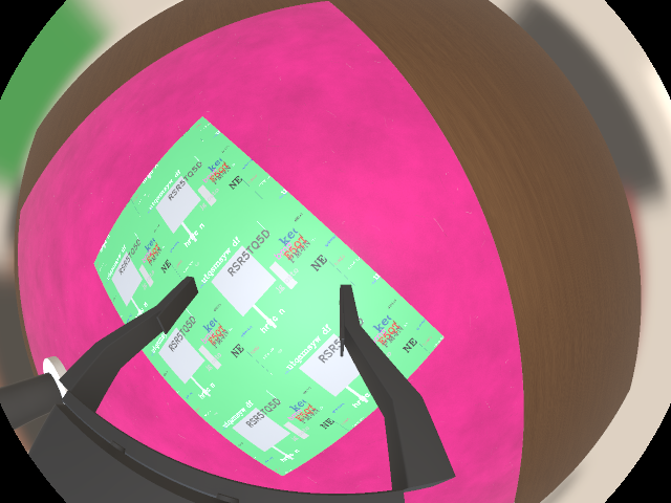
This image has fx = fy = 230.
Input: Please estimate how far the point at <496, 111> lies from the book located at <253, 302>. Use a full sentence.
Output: The point at <496, 111> and the book located at <253, 302> sit about 194.6 centimeters from each other.
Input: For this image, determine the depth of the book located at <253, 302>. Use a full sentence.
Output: The range from the camera to the book located at <253, 302> is 12.6 centimeters.
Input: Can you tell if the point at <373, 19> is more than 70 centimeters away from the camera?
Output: yes
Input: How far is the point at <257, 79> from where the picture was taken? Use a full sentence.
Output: Measured from the camera, the point at <257, 79> is 15.5 centimeters away.
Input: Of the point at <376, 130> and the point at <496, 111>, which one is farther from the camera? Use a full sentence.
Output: As for the point at <496, 111> and the point at <376, 130>, the farther away is the point at <496, 111>.
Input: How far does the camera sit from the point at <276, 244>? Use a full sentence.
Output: The range from the camera to the point at <276, 244> is 13.0 centimeters.
